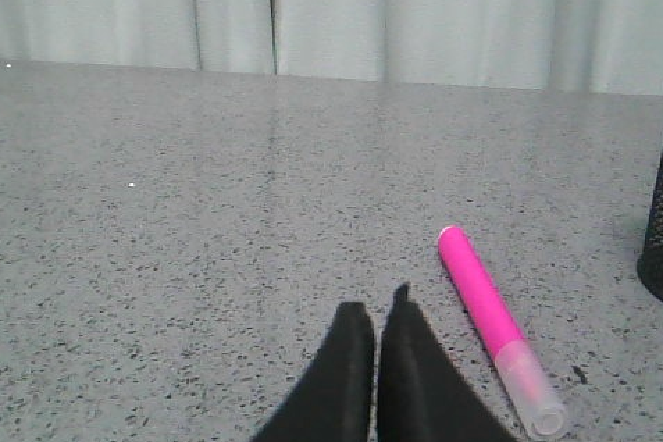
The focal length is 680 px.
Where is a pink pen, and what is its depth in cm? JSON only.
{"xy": [539, 409], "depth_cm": 23.0}
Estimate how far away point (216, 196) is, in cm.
39.6
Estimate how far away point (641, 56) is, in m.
0.66
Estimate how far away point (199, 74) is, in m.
0.64
